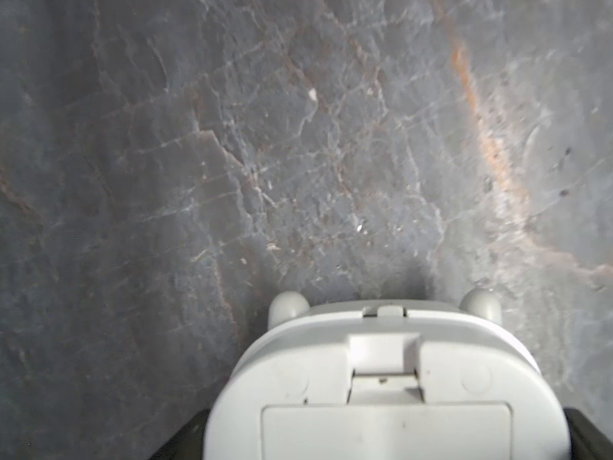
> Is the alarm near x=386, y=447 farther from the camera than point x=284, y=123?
No
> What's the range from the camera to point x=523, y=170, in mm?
Looks like 117 mm.
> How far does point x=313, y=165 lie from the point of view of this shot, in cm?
I'd estimate 12.6 cm.
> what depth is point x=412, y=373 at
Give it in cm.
Close to 7.2 cm.
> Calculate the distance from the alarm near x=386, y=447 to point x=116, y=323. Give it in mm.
About 103 mm.
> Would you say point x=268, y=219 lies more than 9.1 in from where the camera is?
No
